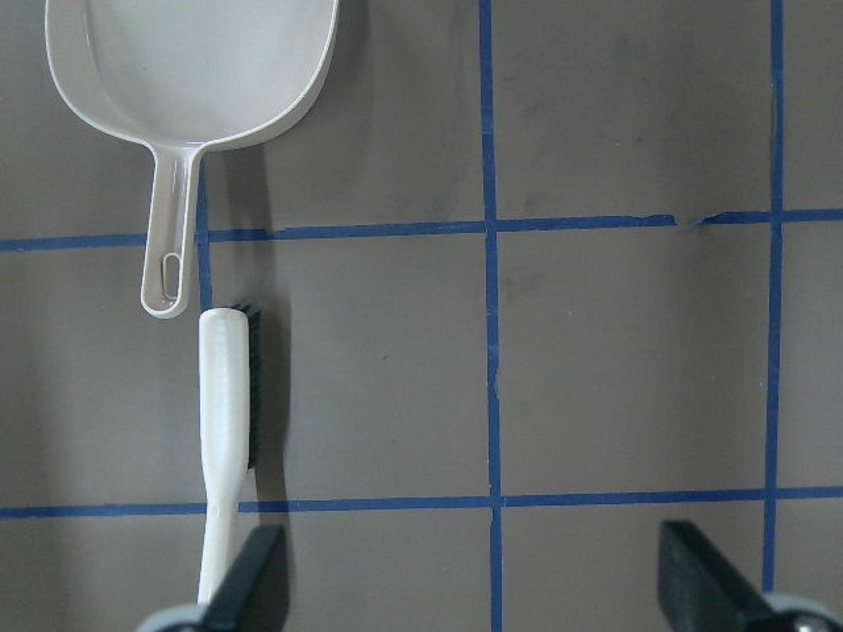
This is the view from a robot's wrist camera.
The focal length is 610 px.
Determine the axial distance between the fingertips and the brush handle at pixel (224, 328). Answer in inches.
12.3

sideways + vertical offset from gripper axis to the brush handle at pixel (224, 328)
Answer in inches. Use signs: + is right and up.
[-6.6, +0.8]

